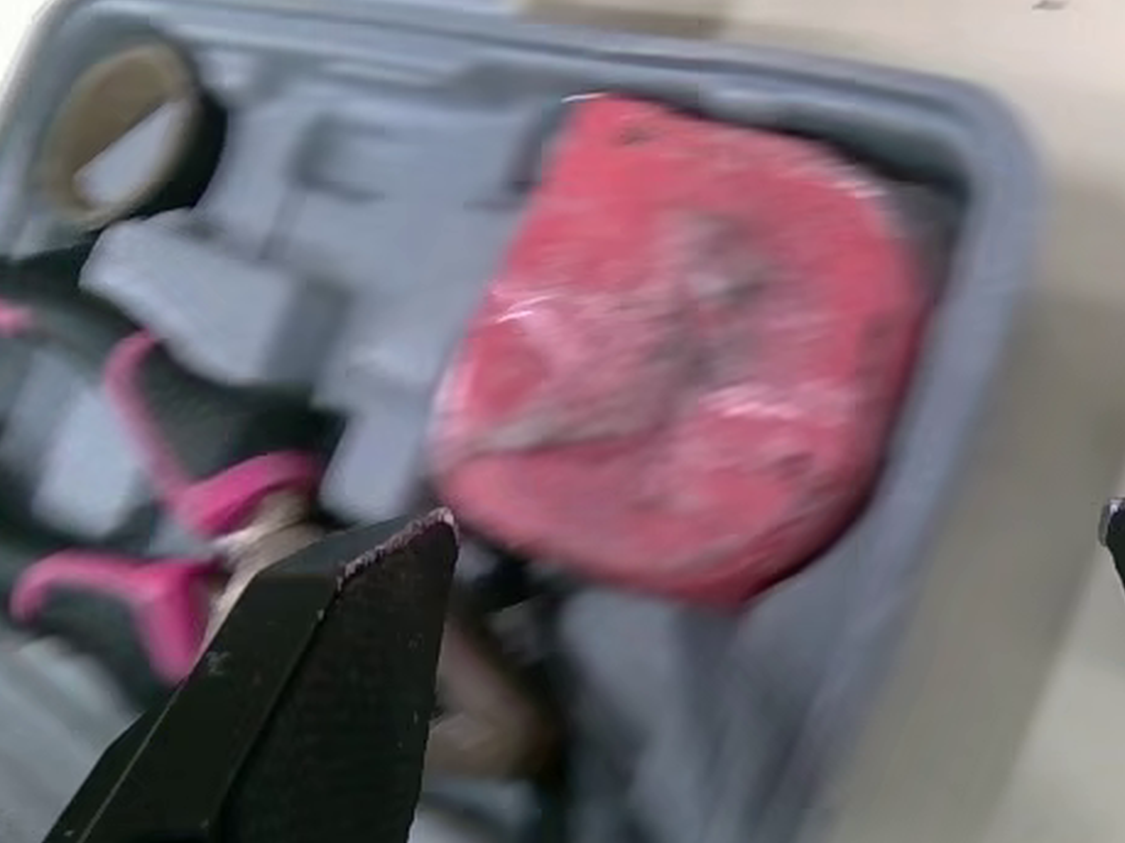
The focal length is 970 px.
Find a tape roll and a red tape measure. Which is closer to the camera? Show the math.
Tape roll: at (116, 116), depth: about 17.9 cm
Red tape measure: at (672, 346), depth: about 11.0 cm
Comparison: 11.0 < 17.9
Closer to the camera: red tape measure
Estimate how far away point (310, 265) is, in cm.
15.4
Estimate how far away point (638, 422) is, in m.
0.11
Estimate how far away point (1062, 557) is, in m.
0.10
